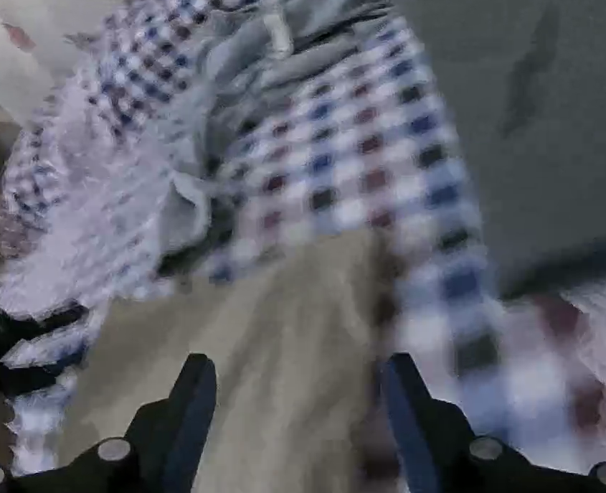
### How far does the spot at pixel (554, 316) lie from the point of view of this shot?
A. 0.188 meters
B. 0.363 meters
A.

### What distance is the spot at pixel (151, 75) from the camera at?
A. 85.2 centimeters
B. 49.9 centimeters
A.

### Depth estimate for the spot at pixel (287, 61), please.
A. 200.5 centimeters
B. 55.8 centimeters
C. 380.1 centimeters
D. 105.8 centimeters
B.

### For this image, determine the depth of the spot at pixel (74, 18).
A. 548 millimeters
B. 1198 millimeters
B.

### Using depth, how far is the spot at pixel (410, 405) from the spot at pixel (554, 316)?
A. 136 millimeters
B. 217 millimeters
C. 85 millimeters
A.

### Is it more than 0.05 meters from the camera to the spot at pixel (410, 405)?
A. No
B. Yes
B.

